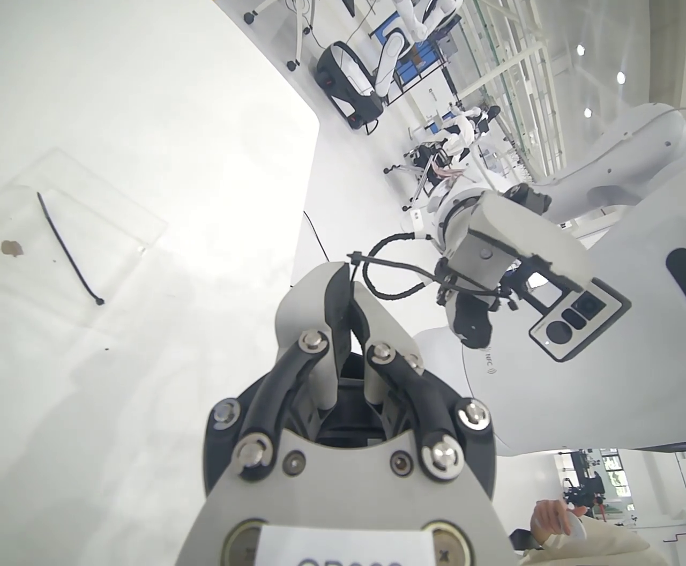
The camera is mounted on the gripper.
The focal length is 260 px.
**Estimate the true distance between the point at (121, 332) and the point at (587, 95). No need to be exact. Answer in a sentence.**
The distance of the point at (121, 332) from the point at (587, 95) is about 6.7 metres.

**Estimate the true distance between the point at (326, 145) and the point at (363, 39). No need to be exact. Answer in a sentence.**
The distance of the point at (326, 145) from the point at (363, 39) is about 2.8 metres.

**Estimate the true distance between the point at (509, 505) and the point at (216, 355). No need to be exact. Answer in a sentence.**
The distance of the point at (509, 505) from the point at (216, 355) is about 3.7 metres.

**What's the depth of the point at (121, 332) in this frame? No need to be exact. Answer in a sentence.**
The point at (121, 332) has a depth from the camera of 0.2 metres.

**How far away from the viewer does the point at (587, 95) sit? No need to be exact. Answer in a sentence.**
The distance between the camera and the point at (587, 95) comes out to 4.0 metres.

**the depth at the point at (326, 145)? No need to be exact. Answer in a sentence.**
The point at (326, 145) appears at a camera distance of 2.1 metres.

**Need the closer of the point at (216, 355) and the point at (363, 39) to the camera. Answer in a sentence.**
Between the point at (363, 39) and the point at (216, 355), the nearer to the camera turns out to be the point at (216, 355).

